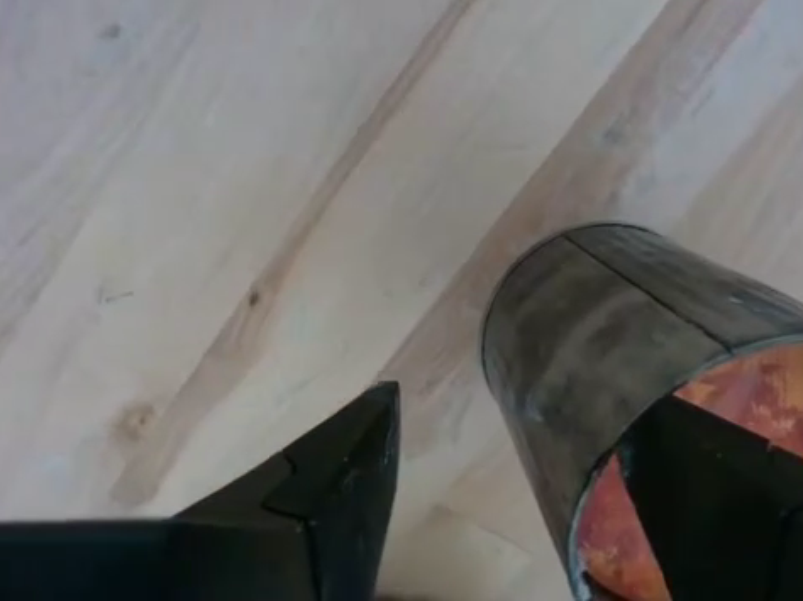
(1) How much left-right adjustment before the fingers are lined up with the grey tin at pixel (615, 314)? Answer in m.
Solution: Right: 0.025 m.
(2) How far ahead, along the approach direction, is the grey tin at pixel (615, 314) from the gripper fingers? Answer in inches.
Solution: 0.4 in.
